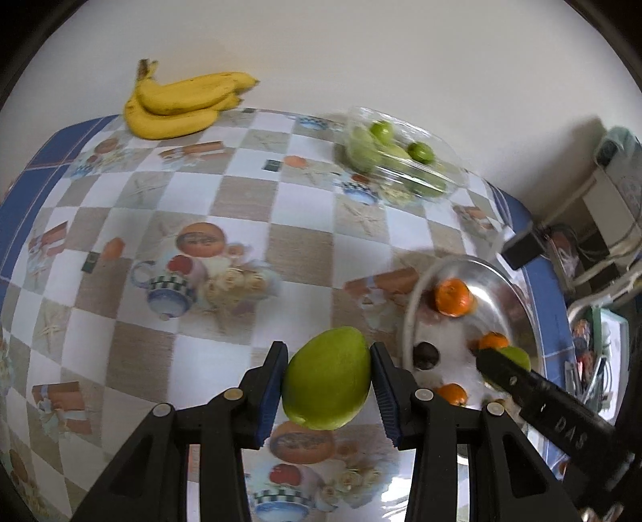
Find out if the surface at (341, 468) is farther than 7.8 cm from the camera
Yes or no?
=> Yes
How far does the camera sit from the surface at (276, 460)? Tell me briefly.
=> The surface at (276, 460) appears at a camera distance of 15.3 cm.
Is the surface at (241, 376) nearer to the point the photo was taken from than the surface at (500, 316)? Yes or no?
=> Yes
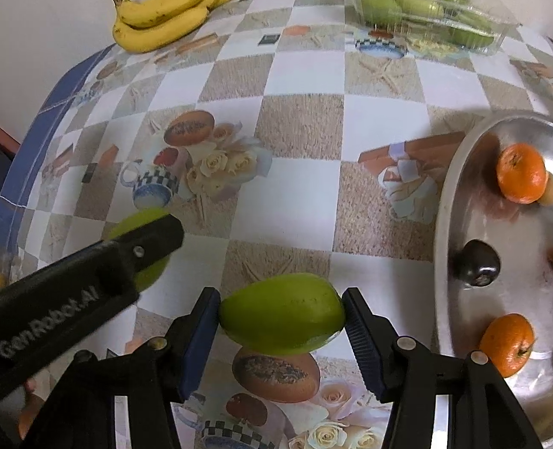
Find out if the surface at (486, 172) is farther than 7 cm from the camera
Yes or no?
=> Yes
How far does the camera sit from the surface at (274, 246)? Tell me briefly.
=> The surface at (274, 246) appears at a camera distance of 16.1 cm.
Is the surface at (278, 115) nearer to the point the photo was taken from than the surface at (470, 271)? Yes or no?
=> No
